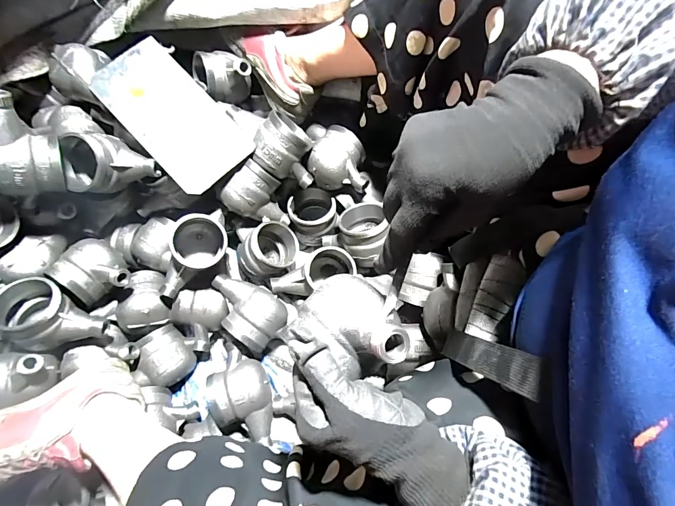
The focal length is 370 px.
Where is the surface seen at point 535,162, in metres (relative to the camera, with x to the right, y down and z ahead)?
(0.117, -0.053, 0.218)

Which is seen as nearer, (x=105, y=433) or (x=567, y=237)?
(x=567, y=237)

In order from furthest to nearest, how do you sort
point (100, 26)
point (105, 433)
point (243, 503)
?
point (100, 26) > point (105, 433) > point (243, 503)

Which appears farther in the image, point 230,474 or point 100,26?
point 100,26

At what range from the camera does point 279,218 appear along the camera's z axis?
1.984 ft

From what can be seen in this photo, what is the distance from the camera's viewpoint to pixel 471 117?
0.748 feet

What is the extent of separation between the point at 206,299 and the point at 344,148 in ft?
1.056

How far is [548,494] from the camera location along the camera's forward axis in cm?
24.7

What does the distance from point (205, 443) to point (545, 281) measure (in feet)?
1.242

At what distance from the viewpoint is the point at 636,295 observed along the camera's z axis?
0.629 ft

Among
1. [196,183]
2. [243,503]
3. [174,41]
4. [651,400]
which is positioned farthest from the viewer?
[174,41]

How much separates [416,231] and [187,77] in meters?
0.489

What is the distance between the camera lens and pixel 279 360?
1.984 feet

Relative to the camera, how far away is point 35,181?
0.473m

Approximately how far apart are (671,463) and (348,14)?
0.529 m

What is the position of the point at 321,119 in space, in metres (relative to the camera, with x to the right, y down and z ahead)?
(-0.030, -0.244, 0.676)

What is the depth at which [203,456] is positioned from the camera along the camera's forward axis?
36.9 cm

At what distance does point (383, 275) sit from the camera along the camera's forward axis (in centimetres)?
60.5

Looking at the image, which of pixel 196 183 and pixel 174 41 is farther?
pixel 174 41

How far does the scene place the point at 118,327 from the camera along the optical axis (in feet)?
1.855

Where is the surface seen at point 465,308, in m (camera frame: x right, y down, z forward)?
(0.147, 0.064, 0.423)

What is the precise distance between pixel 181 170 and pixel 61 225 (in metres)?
0.218

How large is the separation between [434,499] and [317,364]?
4.39 inches
